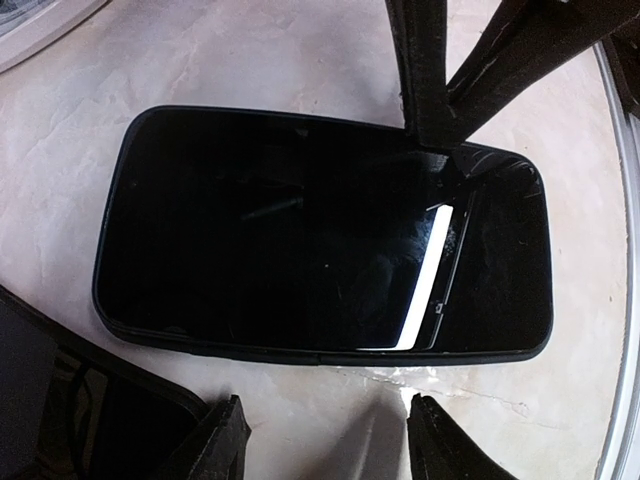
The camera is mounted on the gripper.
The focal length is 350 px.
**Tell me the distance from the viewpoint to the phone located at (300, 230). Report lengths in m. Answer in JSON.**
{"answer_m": 0.105}

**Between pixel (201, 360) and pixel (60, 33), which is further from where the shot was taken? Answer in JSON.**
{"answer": "pixel (60, 33)"}

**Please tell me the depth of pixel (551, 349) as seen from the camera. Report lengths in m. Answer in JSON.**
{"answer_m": 0.113}

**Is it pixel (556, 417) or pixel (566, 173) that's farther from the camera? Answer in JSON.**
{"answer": "pixel (566, 173)"}

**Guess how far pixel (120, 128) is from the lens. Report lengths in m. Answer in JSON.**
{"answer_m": 0.119}

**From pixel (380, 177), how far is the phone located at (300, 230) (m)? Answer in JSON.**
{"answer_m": 0.032}

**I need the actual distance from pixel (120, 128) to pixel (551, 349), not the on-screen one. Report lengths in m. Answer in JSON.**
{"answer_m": 0.190}

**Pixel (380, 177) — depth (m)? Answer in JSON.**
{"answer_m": 0.113}

